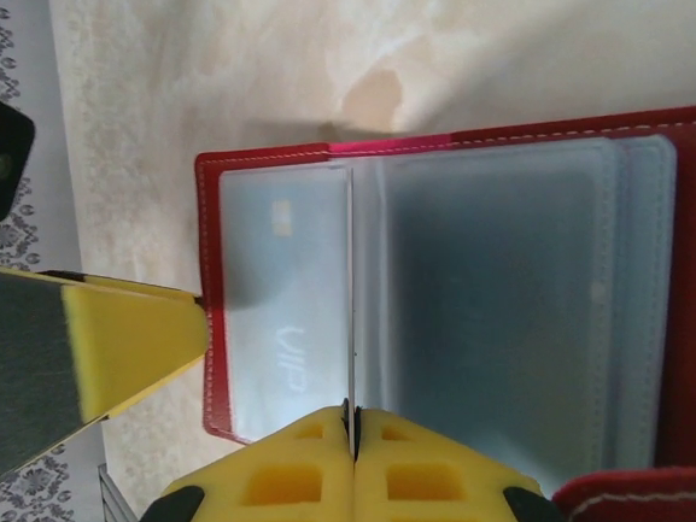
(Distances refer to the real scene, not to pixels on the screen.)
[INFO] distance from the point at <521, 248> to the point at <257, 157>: 0.09 metres
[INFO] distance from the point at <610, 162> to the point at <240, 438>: 0.14 metres
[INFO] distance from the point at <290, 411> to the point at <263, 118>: 0.11 metres
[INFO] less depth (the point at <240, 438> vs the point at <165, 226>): the point at <240, 438>
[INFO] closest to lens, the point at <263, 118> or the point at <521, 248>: the point at <521, 248>
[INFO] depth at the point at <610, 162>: 0.08 metres
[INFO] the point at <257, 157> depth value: 0.15 metres
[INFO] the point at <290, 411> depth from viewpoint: 0.15 metres
